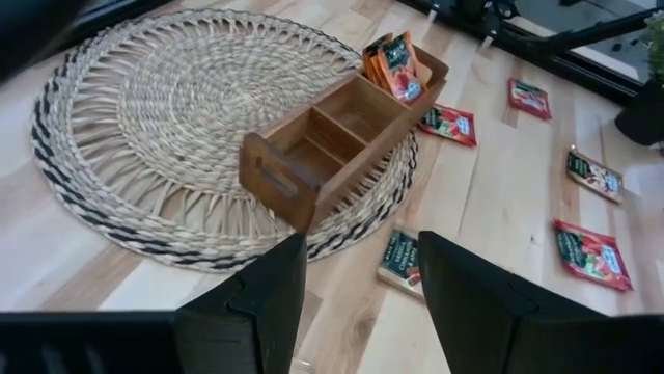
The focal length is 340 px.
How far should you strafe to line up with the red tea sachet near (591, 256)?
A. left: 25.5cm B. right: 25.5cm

B

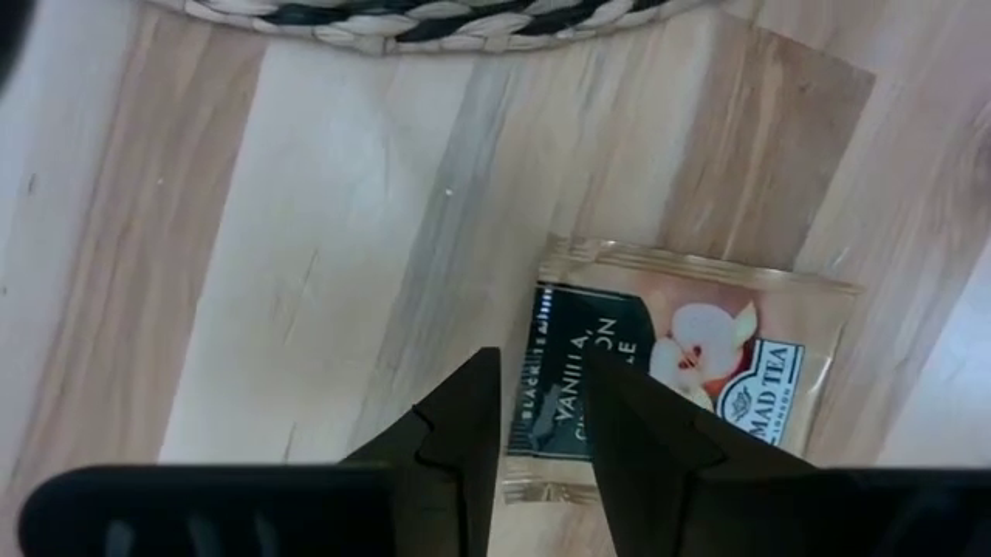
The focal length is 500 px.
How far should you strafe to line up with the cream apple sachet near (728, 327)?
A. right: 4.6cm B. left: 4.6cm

A

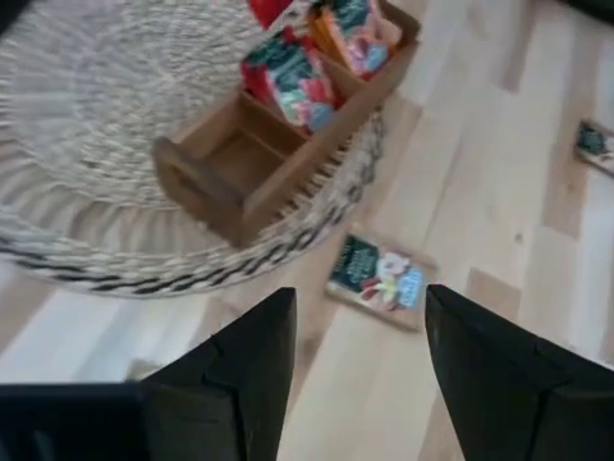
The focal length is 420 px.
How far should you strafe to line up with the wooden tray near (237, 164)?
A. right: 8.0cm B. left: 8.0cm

B

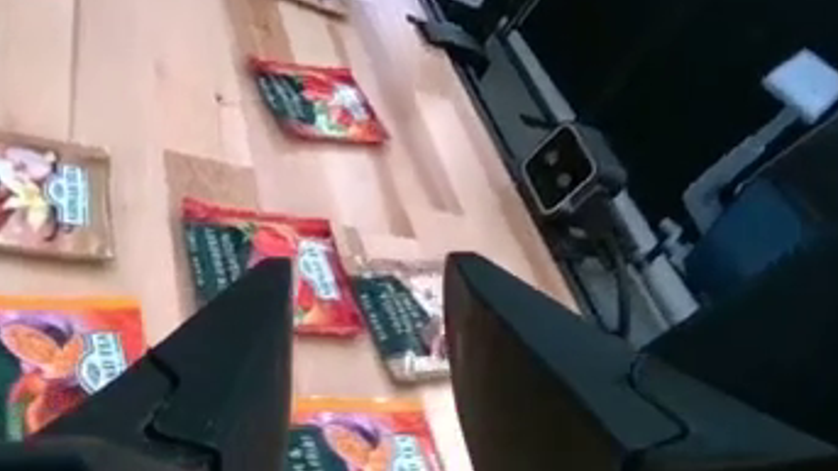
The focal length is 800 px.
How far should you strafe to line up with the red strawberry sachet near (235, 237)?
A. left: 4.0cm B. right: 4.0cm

A

